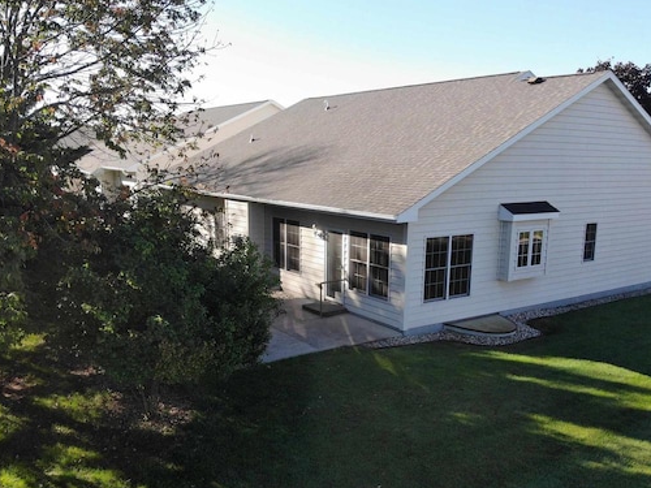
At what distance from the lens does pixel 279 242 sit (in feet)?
56.8

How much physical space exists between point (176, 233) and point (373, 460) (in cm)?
410

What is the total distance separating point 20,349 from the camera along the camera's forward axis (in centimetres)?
1178

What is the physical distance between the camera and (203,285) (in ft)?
26.7

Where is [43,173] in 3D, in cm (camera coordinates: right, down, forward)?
(-324, -81, 706)

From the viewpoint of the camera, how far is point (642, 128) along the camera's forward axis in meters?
17.3

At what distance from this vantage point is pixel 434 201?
42.5 ft

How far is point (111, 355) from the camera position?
7525 mm

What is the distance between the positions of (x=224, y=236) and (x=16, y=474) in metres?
12.2

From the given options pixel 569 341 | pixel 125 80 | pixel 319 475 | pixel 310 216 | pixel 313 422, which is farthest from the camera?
pixel 310 216

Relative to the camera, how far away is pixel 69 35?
10.2 meters

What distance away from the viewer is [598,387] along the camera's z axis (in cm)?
1029

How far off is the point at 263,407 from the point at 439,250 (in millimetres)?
5949

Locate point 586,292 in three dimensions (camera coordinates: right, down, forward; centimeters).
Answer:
(733, 136, 1696)

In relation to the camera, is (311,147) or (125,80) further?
(311,147)

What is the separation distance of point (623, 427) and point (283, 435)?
195 inches

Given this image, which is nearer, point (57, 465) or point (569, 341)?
point (57, 465)

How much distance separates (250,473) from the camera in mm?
7315

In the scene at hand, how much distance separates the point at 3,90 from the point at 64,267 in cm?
230

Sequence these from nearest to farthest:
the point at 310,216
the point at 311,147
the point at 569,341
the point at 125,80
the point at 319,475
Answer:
the point at 319,475 < the point at 125,80 < the point at 569,341 < the point at 310,216 < the point at 311,147

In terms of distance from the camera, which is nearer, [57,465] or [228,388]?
[57,465]

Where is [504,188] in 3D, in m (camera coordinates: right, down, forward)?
(4.20, -1.31, 14.28)

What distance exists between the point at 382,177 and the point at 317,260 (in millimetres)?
2951
